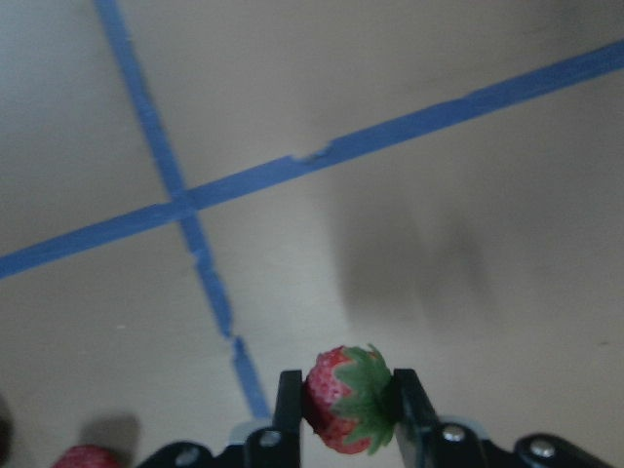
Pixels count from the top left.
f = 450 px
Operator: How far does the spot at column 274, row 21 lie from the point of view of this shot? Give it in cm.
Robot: 18.4 cm
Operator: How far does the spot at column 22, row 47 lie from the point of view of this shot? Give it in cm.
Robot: 19.9 cm
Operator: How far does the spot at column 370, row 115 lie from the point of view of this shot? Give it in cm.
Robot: 18.5 cm
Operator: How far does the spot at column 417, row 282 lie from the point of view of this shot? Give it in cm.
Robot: 19.3 cm
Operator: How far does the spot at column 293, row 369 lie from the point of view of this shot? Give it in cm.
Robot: 20.6 cm
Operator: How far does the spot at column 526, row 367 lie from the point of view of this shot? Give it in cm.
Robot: 19.3 cm
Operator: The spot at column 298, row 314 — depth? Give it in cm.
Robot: 20.1 cm
